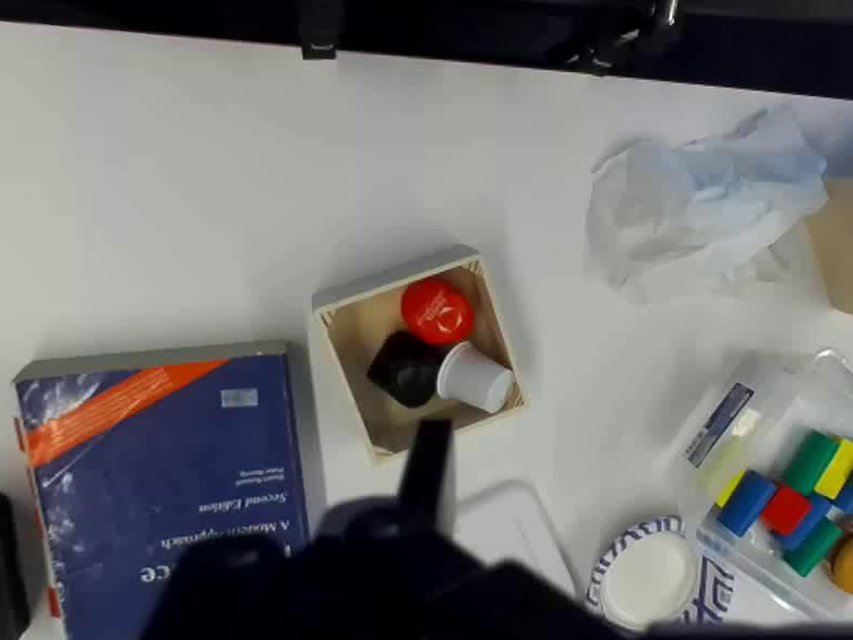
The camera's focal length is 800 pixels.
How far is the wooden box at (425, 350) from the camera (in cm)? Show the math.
Physical size ≈ 13.3 cm
Edge pixels: (344, 378), (501, 326)
Size in the image = sqrt((501 - 344)^2 + (378 - 326)^2) = 165 px
Depth = focal length * physical size / size in the image = 800 * 13.3 / 165 = 64.5 cm
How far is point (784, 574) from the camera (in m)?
0.805
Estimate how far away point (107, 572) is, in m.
0.586
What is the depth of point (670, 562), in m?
0.766
